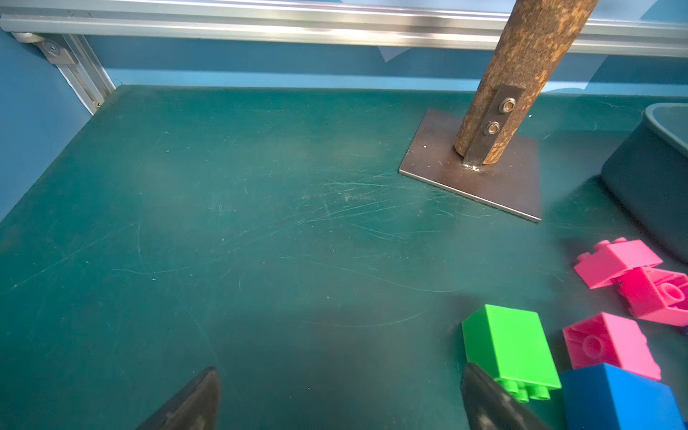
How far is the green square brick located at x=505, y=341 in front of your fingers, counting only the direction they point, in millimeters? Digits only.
31
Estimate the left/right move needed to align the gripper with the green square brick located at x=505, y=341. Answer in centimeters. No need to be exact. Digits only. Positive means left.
-9
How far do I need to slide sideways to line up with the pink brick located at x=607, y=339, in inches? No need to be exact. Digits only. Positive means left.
-6
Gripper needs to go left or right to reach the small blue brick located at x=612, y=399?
right
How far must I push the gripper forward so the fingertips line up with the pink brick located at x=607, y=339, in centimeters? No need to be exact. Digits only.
4
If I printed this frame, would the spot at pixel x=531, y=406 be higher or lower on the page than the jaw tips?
lower
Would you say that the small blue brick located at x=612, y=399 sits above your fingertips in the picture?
no
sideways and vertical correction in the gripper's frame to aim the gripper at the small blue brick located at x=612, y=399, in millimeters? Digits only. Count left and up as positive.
(-142, -42)
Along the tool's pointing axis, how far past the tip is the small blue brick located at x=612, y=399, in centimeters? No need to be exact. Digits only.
1
